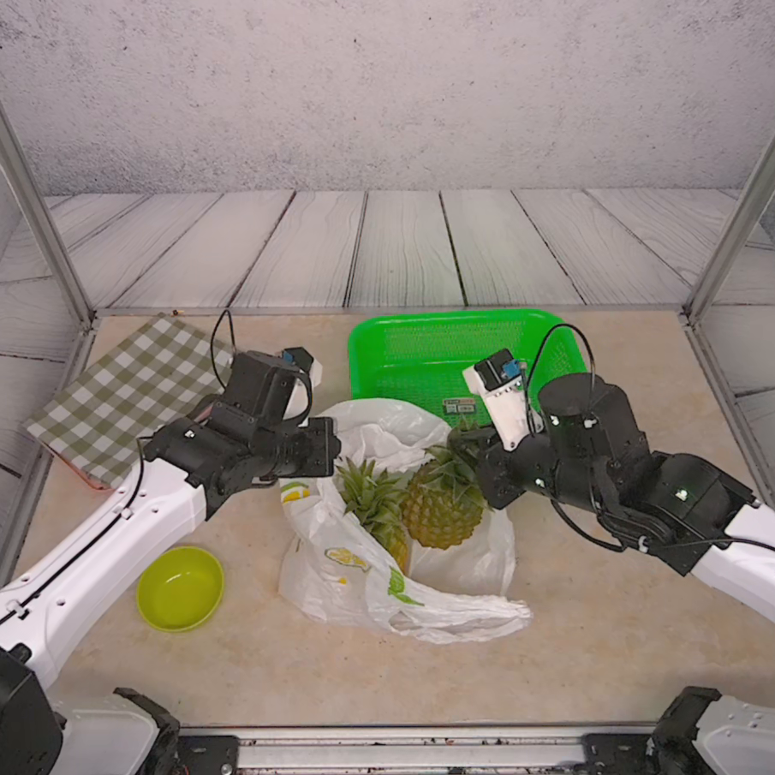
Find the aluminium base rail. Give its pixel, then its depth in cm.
(622, 767), 74.5 cm
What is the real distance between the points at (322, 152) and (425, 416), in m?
0.461
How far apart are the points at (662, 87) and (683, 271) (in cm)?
39.4
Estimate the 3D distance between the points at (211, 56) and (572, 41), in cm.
50.6
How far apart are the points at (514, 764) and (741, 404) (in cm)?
74.1
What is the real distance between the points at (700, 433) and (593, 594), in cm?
35.6
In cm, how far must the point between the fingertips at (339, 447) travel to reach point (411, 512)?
11.8
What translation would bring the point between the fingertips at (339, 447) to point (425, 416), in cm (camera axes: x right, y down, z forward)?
11.4, -3.2, 6.6
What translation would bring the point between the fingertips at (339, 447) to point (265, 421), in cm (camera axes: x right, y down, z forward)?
-6.8, -5.0, -17.7
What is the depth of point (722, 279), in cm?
118.1
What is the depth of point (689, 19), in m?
0.877
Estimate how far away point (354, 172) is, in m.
1.058
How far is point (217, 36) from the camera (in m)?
0.893
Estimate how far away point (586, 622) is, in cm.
86.3
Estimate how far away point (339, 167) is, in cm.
105.2
